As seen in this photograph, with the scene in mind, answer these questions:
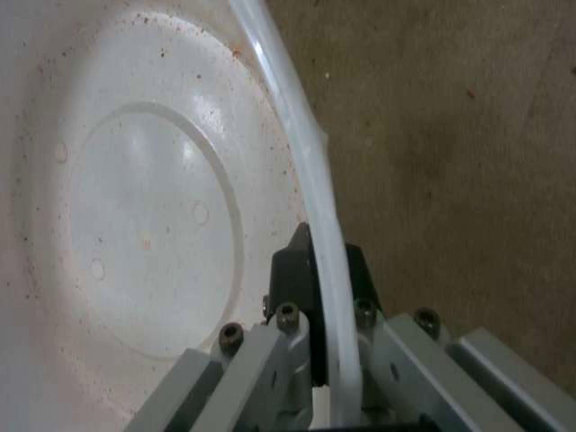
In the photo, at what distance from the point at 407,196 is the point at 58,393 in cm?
62.3

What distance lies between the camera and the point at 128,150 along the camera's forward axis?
18.4cm

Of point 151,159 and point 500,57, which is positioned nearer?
point 151,159

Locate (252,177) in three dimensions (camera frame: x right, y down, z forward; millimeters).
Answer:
(-21, -16, 171)

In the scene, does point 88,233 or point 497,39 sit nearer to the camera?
point 88,233

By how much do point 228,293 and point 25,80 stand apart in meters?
0.157

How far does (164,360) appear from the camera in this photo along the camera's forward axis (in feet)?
0.669

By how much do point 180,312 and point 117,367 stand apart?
6.1 cm

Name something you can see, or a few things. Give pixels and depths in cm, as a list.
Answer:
- white container (150, 228): 19.1 cm

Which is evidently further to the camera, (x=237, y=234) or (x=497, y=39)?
(x=497, y=39)

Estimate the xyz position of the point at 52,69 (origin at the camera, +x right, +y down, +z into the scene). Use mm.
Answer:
(-145, -67, 177)

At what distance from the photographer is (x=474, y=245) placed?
62.1 cm

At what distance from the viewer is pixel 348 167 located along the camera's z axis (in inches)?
26.57

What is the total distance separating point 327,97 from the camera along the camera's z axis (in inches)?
25.70

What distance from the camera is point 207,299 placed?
7.53 inches

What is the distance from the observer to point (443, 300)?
668 millimetres

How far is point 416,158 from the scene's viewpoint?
0.621m
